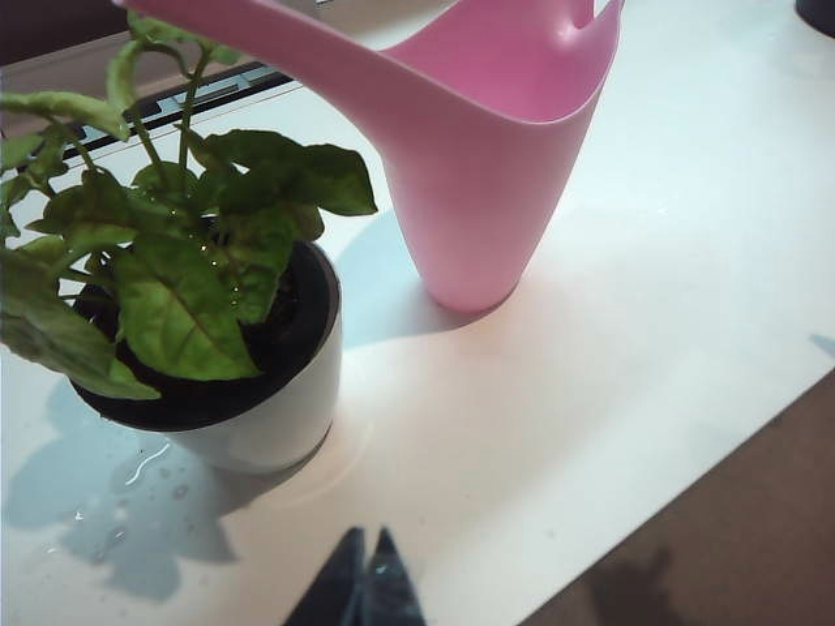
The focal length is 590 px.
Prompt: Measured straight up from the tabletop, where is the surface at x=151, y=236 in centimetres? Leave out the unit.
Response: 22.0

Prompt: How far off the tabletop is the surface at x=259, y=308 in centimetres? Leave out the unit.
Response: 20.0

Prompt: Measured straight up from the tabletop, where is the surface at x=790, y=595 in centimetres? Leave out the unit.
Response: 0.0

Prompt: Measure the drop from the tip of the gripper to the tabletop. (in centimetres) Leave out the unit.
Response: 27.8

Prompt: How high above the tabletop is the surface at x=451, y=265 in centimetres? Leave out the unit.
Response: 7.4

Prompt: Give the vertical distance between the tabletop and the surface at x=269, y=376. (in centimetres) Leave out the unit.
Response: 12.7

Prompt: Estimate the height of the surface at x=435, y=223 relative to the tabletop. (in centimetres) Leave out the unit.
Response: 12.2

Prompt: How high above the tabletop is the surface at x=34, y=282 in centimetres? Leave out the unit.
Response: 26.0

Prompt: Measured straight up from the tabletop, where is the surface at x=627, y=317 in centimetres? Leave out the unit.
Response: 0.0

